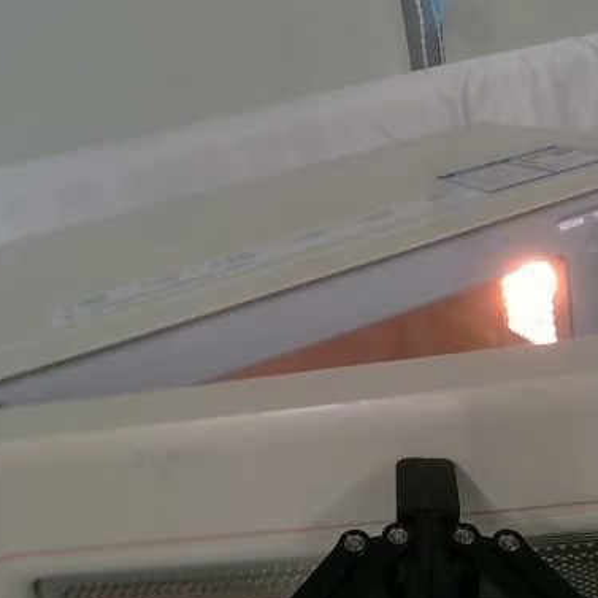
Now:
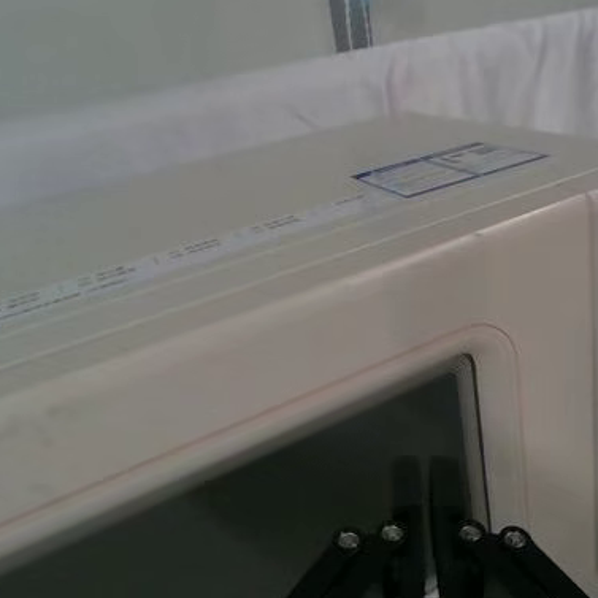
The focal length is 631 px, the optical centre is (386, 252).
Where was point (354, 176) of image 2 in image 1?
[441, 177]
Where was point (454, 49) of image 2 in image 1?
[526, 63]
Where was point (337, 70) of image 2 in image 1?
[415, 86]
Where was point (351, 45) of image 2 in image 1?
[426, 62]
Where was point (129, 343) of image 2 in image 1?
[263, 306]
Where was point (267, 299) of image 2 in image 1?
[375, 272]
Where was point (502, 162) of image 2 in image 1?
[577, 161]
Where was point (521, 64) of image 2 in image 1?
[592, 75]
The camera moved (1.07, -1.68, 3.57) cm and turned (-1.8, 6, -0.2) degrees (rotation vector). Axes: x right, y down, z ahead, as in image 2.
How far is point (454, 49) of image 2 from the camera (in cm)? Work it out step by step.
Match in image 1: (526, 63)
Lens distortion: small
Corrected for the turn = (526, 63) rotated by (1.8, -6, 0.2) degrees = (460, 45)
Shift in x = 460 − 454 = 6 px, too small to triangulate
Depth ≈ 65.1 cm
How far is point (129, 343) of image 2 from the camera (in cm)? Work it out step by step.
Match in image 1: (263, 306)
Lens distortion: small
Corrected for the turn = (263, 306) rotated by (1.8, -6, 0.2) degrees = (193, 287)
Shift in x = 193 − 129 = 64 px
Pixels from centre = 193 − 386 = -193 px
Depth = (focal length × move right − pixels from centre × move ahead) / shift = (631 × 1.07 − (-193) × 3.57) / 64 = (675.17 − (-689.01)) / 64 = 1364.18 / 64 = 21.3 cm
